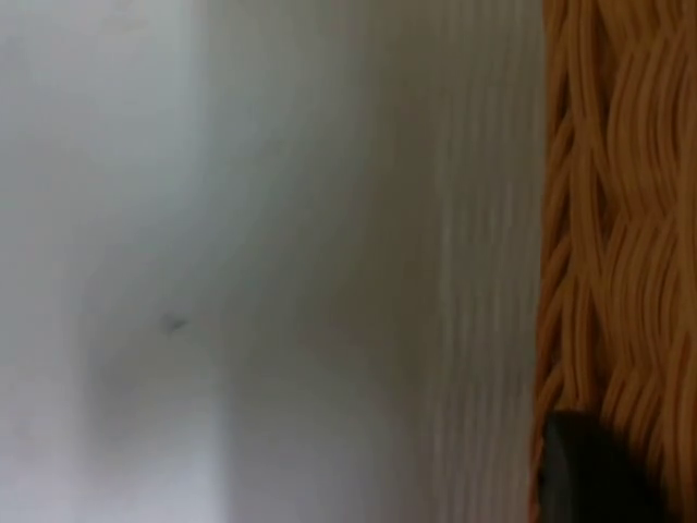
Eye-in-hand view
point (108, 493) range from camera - 122 mm.
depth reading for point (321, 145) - 137 mm.
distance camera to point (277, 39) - 131 mm.
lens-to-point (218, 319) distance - 130 mm.
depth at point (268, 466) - 138 mm.
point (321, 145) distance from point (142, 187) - 37 mm.
